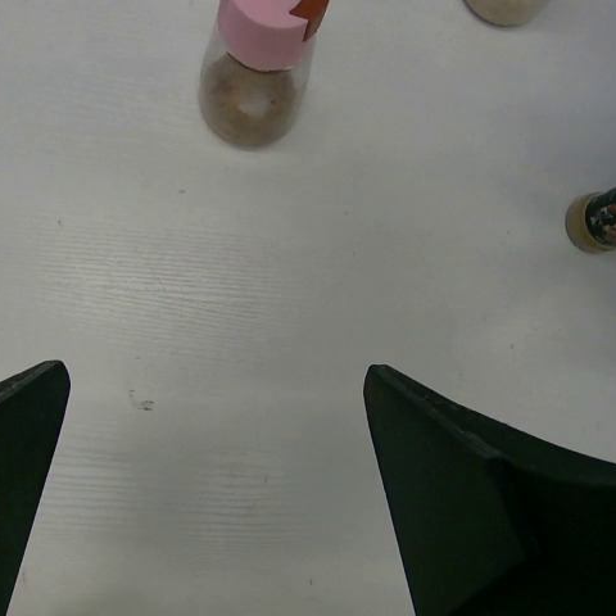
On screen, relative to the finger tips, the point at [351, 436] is lower.
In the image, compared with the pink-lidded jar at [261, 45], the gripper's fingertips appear lower.
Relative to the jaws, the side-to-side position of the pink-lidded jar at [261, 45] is 1.6 cm to the right.
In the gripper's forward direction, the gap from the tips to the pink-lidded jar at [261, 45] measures 14.8 cm.
